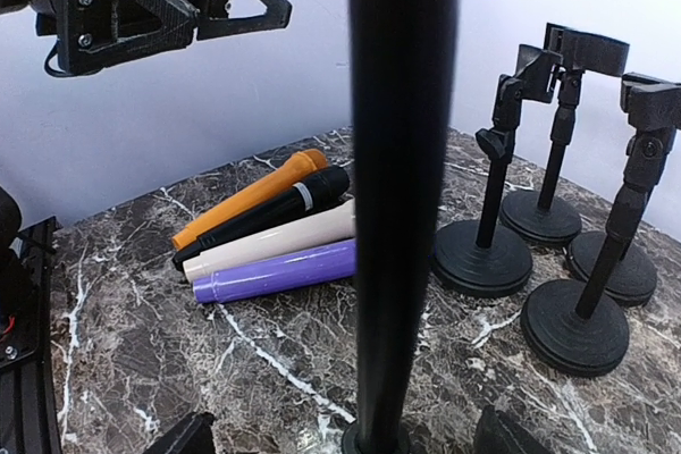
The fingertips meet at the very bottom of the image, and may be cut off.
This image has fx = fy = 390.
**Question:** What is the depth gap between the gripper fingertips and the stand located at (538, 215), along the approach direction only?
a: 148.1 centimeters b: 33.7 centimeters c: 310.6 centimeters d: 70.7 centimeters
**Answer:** b

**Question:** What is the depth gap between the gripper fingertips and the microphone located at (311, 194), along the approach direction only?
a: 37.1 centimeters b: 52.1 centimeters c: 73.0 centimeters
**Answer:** a

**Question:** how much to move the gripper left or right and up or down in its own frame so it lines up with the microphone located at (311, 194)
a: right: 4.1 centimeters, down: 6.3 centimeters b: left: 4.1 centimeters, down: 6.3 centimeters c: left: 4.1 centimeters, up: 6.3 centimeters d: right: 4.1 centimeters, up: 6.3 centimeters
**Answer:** b

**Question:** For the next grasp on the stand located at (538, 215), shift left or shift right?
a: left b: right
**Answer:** b

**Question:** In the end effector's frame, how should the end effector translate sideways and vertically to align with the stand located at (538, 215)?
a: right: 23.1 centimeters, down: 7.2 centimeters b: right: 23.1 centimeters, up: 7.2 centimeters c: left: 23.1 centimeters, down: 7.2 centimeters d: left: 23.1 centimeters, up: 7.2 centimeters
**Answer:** a

